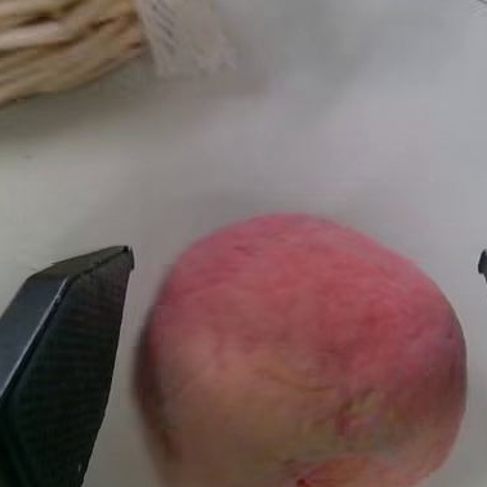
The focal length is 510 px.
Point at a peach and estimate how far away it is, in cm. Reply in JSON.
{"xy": [299, 366], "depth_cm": 7.5}
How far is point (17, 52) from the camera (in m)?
0.134
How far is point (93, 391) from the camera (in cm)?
7.5
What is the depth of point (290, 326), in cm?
7.9
